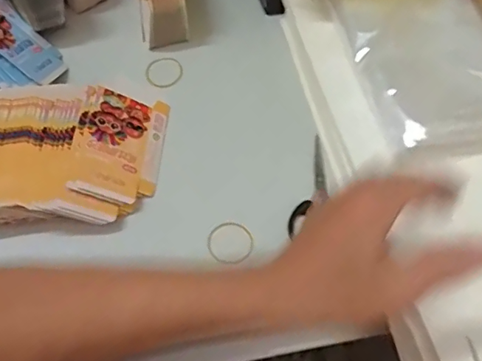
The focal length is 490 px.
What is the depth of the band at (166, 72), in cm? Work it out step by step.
Opposite edges: (145, 72), (183, 72)
Actual size ≈ 4.5 cm
Apparent size = 183 − 145 = 38 px
Depth = focal length × actual size ÷ apparent size = 490 × 4.5 ÷ 38 = 58.0 cm
